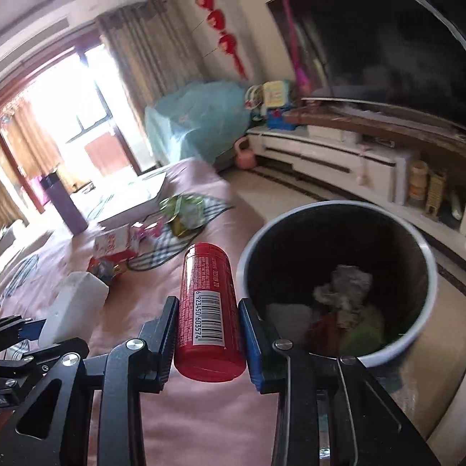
From the camera, which is not to the left of the other, the red tube or the purple flask?
[A] the purple flask
[B] the red tube
Answer: [B]
Which statement about distance from the camera is true: the red tube is nearer or the purple flask is nearer?
[A] the purple flask is nearer
[B] the red tube is nearer
Answer: [B]
If this image loads line by line from the top down, which of the red tube or the purple flask appears on screen first?
[A] the purple flask
[B] the red tube
Answer: [A]
Assuming the lens faces north, is the purple flask west or east of the red tube?
[A] west
[B] east
Answer: [A]
A laser rangefinder at the camera fires one pulse that strikes both the purple flask and the red tube. Does the reflection off the purple flask come back later?
[A] no
[B] yes
Answer: [B]
